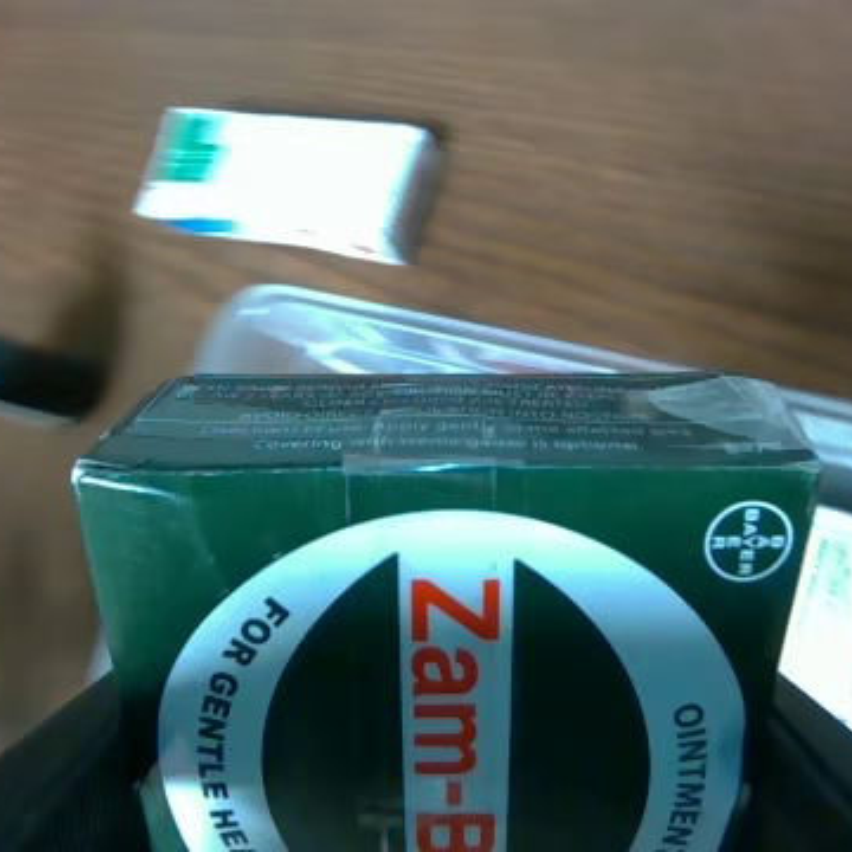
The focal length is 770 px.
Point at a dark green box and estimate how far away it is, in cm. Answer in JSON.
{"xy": [446, 571], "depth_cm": 6.6}
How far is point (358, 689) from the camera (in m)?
0.07
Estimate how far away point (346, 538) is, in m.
0.07
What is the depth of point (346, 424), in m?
0.07
